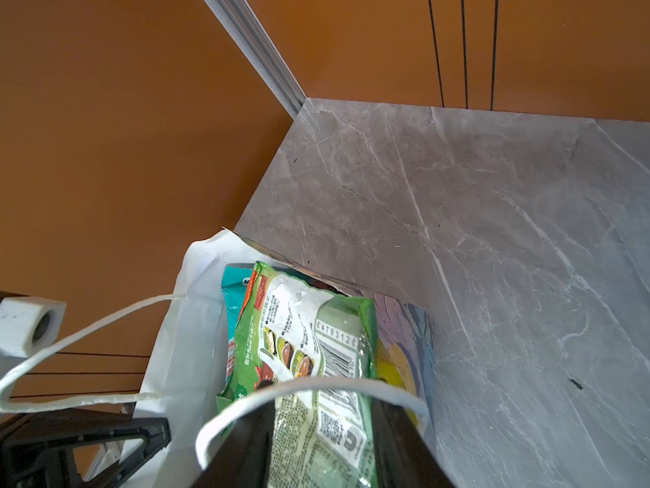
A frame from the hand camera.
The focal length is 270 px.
Distance from the fingertips to the green packet @ [304, 329]: 2.5 in.
